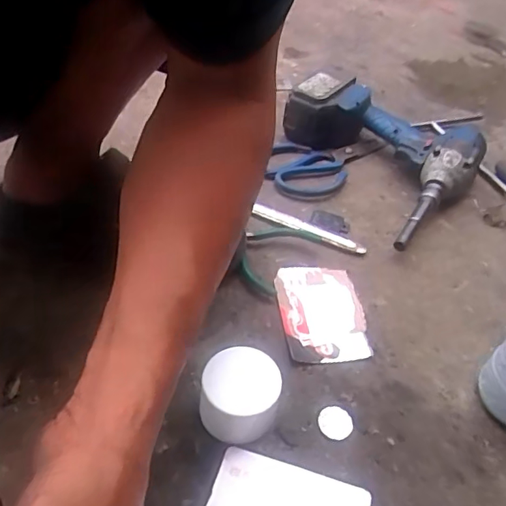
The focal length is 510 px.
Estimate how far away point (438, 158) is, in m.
0.605
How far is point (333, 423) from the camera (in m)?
0.400
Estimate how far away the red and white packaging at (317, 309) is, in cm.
47.7
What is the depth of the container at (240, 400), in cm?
38.0
